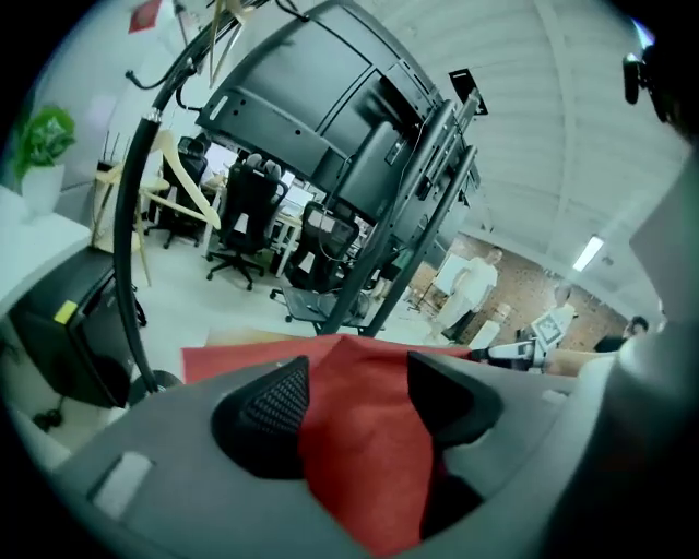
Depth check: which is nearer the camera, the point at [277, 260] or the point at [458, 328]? The point at [277, 260].
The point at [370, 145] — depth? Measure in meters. Approximately 0.402 m.
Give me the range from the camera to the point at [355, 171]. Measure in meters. Approximately 0.421 m.
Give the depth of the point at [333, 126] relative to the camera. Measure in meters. Approximately 0.351 m.
